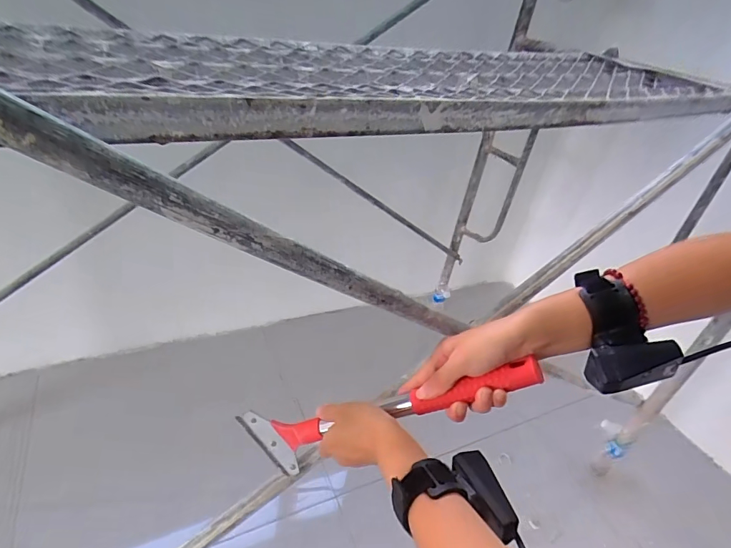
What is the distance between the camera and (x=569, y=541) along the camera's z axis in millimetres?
1272

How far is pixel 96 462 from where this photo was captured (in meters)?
1.44

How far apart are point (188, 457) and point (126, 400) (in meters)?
0.31

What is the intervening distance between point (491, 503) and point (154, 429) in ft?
5.05

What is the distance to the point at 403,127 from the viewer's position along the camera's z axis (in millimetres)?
500

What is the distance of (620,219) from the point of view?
0.53 metres

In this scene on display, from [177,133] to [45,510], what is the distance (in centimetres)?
151.8

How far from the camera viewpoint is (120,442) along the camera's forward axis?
4.875ft

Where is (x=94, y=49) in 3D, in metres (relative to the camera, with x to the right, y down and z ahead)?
(-0.347, -0.289, 0.545)

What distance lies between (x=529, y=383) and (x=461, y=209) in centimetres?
143.1

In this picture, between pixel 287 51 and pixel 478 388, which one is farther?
pixel 287 51

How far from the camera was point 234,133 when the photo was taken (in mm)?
401

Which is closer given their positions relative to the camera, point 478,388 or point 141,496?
point 478,388

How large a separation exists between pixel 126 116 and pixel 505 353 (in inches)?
14.87

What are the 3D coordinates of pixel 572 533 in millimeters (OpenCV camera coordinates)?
(628, 787, 1289)

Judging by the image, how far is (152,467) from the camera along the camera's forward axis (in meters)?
1.52

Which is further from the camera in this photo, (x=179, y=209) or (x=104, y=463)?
(x=104, y=463)

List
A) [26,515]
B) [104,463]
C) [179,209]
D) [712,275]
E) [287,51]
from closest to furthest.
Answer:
[179,209] < [712,275] < [287,51] < [26,515] < [104,463]

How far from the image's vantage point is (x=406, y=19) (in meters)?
1.11

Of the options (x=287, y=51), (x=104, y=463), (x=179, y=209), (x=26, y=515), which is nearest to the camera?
(x=179, y=209)

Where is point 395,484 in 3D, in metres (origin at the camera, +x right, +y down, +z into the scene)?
(0.023, 0.165, 0.332)

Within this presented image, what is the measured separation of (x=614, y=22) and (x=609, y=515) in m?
1.47

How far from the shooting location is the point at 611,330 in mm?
361
